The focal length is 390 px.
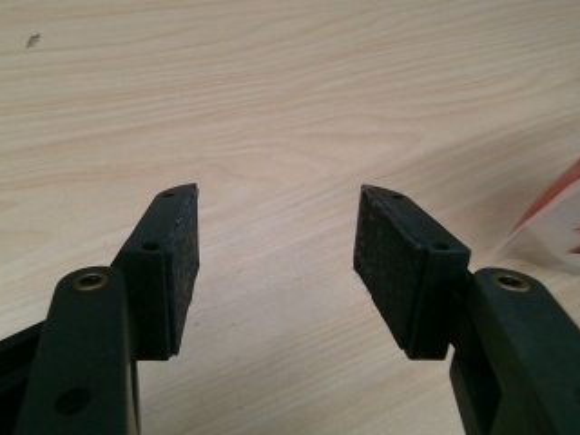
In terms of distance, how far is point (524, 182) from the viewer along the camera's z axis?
23.0 centimetres

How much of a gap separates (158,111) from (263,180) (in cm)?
7.1

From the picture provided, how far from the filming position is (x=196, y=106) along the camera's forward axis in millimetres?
214

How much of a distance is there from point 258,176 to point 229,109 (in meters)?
0.05

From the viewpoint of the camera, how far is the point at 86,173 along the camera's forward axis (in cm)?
17.4

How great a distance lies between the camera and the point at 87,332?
5.8 cm

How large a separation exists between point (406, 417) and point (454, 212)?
0.343 ft

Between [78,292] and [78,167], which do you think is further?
[78,167]

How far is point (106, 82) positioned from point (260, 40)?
0.11 meters

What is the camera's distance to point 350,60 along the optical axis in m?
0.27

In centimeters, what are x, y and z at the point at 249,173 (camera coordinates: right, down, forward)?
(-2.0, -2.2, 19.3)

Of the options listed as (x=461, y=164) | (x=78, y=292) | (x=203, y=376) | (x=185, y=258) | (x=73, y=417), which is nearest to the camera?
(x=73, y=417)

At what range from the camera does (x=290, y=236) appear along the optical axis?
0.18 metres

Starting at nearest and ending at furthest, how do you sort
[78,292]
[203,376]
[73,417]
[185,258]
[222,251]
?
[73,417] → [78,292] → [185,258] → [203,376] → [222,251]

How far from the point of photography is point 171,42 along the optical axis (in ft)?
0.80

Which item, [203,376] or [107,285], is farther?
[203,376]

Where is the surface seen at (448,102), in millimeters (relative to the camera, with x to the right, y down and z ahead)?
(101, -74, 262)

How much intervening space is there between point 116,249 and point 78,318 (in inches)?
4.01

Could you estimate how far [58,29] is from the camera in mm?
231

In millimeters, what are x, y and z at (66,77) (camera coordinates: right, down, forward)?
(-125, -78, 208)

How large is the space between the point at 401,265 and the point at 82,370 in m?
0.07

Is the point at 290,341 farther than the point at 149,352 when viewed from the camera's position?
Yes

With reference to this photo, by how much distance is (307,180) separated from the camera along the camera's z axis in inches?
7.79
